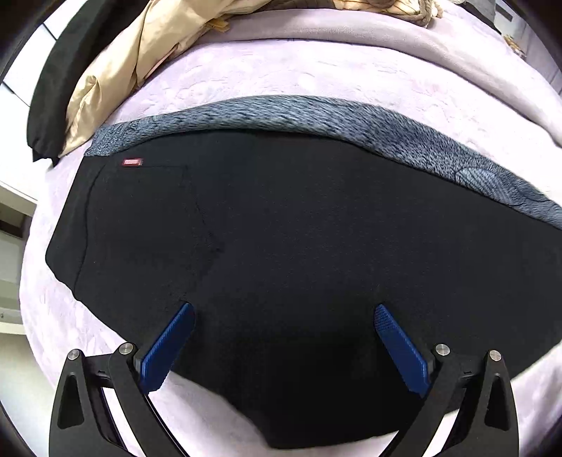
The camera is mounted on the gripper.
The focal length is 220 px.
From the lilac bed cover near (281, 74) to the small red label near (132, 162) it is 0.155 meters.
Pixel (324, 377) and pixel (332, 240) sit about 0.068 meters from each other.
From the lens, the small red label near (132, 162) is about 0.142 meters away.
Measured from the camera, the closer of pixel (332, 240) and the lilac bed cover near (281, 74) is pixel (332, 240).
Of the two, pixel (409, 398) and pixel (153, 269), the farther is pixel (153, 269).
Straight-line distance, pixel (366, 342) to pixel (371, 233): 0.055 meters.
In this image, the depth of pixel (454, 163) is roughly 0.104 meters.
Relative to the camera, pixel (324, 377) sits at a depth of 0.089 meters.
